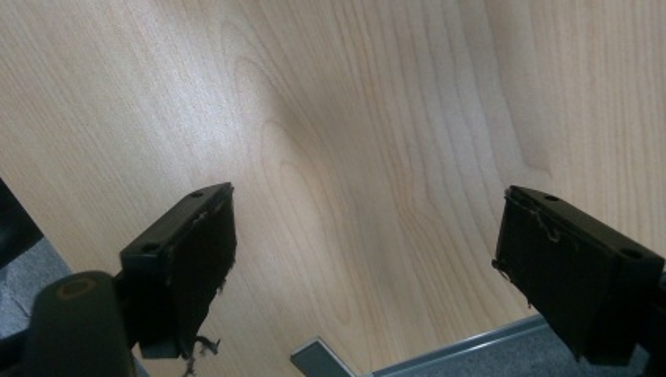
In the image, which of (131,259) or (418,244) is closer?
(131,259)

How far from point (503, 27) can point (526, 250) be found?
112mm

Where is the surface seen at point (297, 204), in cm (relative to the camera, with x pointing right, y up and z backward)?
(-1.7, -0.8, -17.2)

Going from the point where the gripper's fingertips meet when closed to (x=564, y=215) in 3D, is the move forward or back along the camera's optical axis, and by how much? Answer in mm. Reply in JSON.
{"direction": "back", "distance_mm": 34}

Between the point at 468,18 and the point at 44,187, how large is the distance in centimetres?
20.9

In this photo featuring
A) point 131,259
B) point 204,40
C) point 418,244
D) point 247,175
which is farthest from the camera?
point 418,244

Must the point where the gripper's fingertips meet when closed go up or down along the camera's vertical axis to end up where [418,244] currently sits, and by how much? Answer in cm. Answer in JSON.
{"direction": "down", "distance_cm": 2.2}

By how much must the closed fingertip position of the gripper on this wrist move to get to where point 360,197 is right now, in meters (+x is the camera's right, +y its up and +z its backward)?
(0.006, 0.004, -0.061)

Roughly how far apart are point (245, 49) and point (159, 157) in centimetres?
6.4

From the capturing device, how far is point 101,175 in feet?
0.52

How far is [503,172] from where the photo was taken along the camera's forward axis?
0.575ft

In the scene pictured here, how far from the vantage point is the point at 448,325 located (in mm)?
206

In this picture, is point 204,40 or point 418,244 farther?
point 418,244

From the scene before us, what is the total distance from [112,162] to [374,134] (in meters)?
0.12

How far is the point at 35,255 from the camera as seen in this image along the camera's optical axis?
0.84 meters

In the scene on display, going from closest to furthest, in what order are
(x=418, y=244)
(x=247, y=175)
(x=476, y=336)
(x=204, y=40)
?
(x=204, y=40)
(x=247, y=175)
(x=418, y=244)
(x=476, y=336)

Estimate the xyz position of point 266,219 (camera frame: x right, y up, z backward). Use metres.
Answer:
(-0.033, -0.015, -0.173)

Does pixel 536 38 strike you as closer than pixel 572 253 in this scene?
No

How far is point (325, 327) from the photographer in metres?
0.20

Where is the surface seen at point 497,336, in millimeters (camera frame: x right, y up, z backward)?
(104, -92, -212)

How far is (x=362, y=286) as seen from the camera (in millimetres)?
191

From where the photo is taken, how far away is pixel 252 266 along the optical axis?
7.13 inches

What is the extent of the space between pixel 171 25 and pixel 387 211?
0.13 m

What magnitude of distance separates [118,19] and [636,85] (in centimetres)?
23.9

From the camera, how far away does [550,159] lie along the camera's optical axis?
0.574ft

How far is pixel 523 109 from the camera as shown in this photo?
165mm

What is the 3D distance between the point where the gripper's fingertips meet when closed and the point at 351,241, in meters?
0.07
